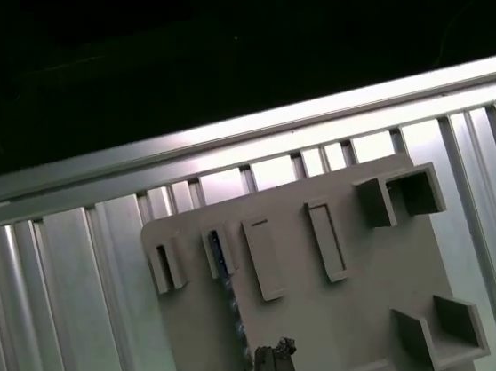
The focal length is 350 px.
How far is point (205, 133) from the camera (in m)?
0.261
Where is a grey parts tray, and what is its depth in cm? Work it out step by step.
Location: (331, 256)
Opposite edges: (174, 356), (447, 283)
Span in pixels = sqrt((447 - 174)**2 + (356 - 283)**2) = 283 px
True span ~ 20.5 cm
Distance from the camera = focal length * true span / span in pixels = 350 * 20.5 / 283 = 25.4 cm
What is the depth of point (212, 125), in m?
0.262
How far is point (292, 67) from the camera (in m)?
1.059
